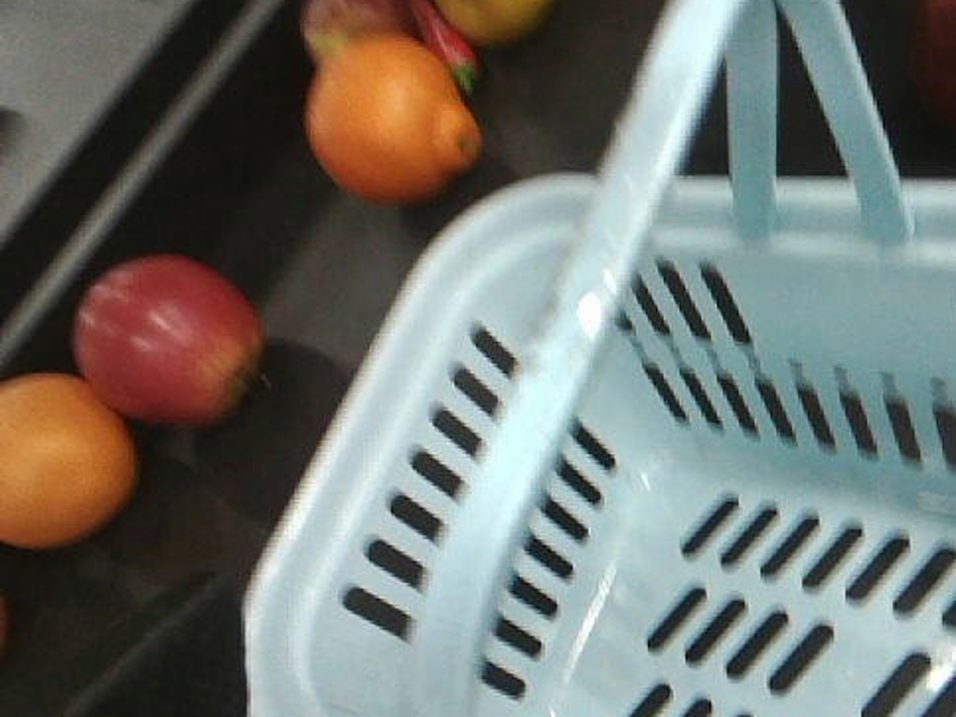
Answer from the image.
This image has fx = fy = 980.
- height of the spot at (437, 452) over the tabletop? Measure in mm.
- Approx. 114 mm.
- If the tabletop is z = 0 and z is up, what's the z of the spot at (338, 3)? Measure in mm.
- Approx. 82 mm.
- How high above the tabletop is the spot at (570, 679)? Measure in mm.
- Approx. 0 mm.
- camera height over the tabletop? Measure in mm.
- Approx. 350 mm.
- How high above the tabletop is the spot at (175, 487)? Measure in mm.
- Approx. 0 mm.
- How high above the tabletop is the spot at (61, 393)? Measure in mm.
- Approx. 71 mm.
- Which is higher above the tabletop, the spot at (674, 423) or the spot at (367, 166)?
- The spot at (367, 166).
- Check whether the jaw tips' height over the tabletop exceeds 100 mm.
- Yes.
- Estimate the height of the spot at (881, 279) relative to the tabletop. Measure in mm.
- Approx. 125 mm.
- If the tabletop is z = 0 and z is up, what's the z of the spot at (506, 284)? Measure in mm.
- Approx. 126 mm.
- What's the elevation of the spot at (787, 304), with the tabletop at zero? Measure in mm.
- Approx. 110 mm.
